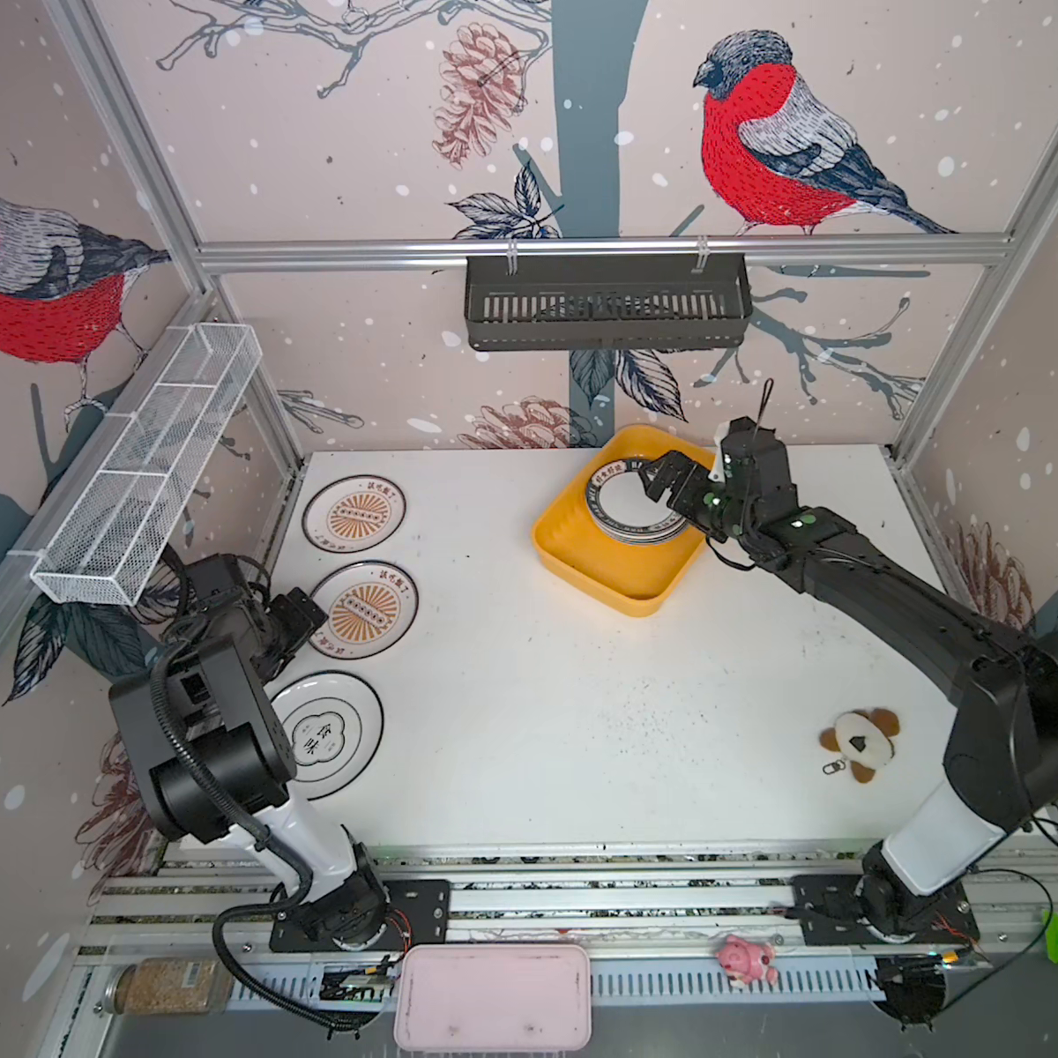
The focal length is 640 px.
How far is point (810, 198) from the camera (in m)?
0.915
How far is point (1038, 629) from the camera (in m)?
0.916
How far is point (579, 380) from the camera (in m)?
1.152
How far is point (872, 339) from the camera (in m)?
1.086
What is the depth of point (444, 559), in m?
1.076
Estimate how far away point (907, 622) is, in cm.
52.3
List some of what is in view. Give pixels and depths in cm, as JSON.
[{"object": "brown white plush toy", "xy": [864, 739], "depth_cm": 84.4}, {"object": "black hanging wire basket", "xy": [510, 303], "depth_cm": 95.1}, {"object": "pink pig toy", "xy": [745, 963], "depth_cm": 69.0}, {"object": "white wire mesh shelf", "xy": [150, 450], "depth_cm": 80.8}]
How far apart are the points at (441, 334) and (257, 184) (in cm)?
32.9
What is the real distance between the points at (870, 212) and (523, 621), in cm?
78.8
